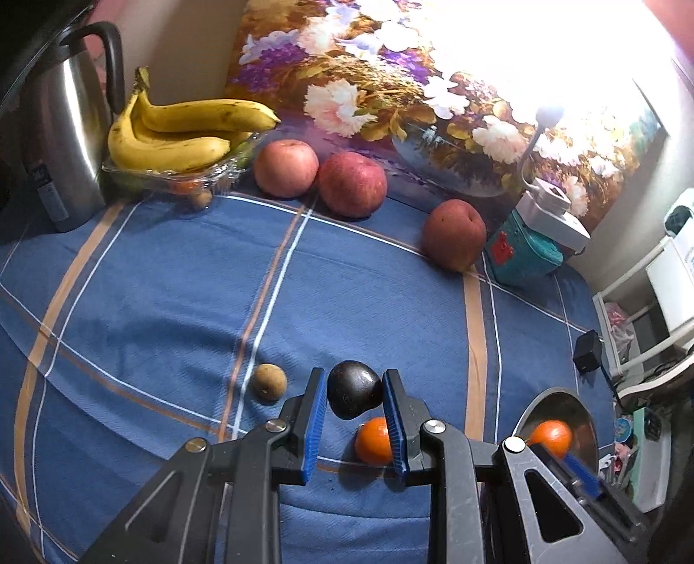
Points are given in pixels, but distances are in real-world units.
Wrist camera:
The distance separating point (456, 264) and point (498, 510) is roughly 0.262 m.
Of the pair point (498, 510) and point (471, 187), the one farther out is point (471, 187).
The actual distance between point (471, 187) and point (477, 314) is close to 0.171 m.
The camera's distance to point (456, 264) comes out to 0.279 m.
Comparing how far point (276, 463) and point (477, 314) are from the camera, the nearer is point (276, 463).
